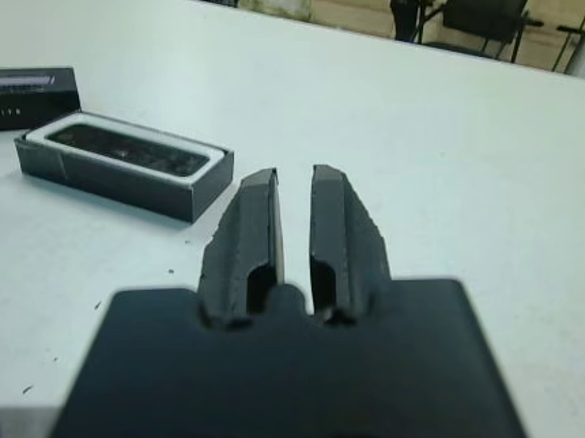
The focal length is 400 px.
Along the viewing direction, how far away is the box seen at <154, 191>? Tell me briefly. The distance between the lens and the box seen at <154, 191> is 8.3 inches.
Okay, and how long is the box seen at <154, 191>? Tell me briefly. The object referred to as the box seen at <154, 191> is roughly 4.5 inches long.
